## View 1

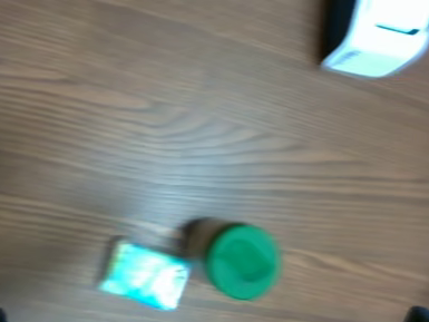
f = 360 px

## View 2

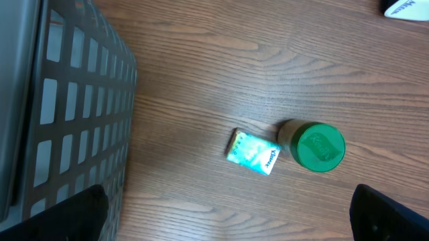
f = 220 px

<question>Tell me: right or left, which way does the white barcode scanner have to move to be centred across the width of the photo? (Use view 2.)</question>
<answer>left</answer>
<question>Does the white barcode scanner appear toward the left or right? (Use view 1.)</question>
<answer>right</answer>
